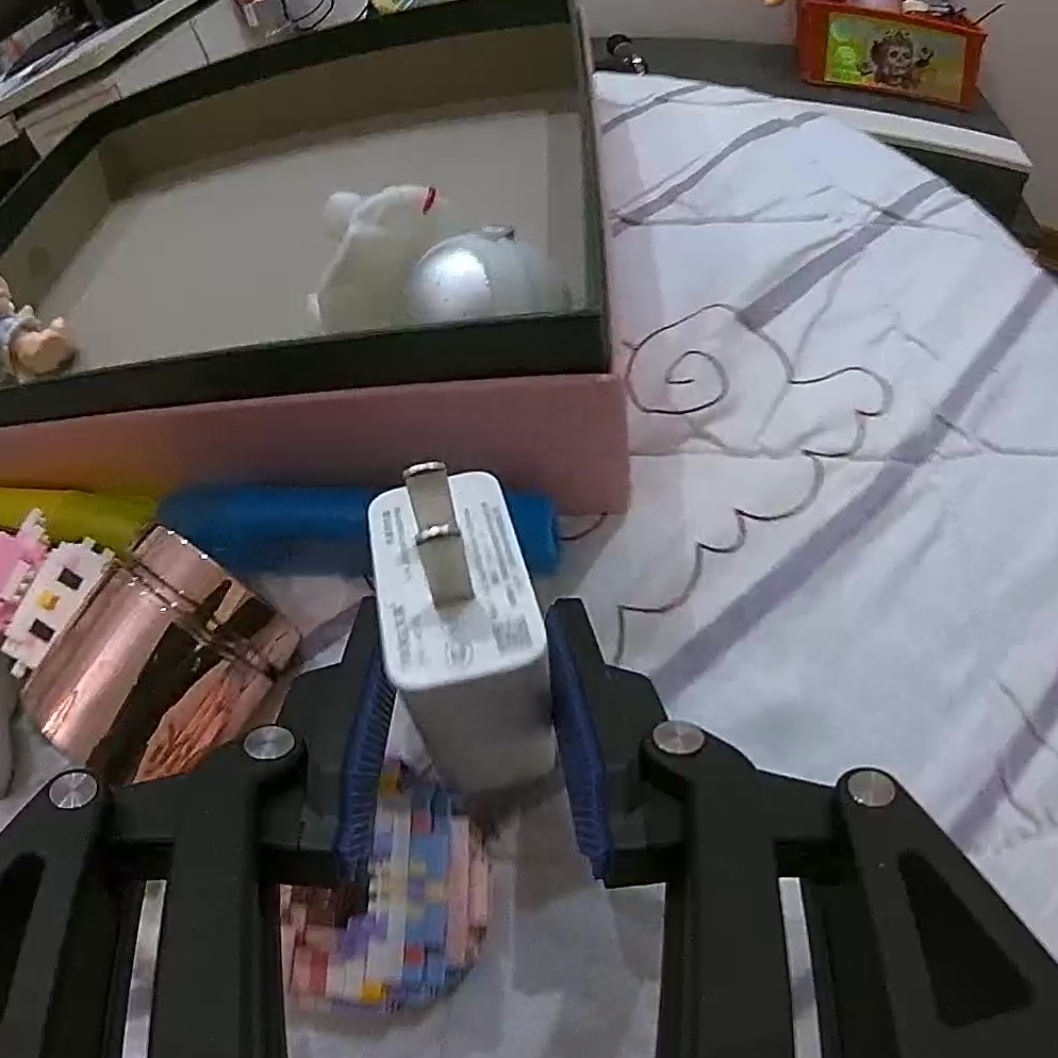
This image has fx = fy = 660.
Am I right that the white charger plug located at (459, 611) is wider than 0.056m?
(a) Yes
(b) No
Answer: b
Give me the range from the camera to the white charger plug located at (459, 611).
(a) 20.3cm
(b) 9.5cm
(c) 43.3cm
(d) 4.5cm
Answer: b
